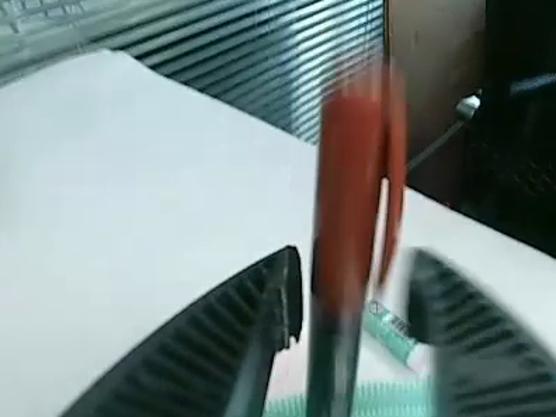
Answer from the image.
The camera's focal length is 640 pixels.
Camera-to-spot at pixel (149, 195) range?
roughly 55.5 centimeters
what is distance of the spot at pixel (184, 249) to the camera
roughly 50.7 centimeters
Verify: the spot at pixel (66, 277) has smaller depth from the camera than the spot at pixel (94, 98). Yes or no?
yes
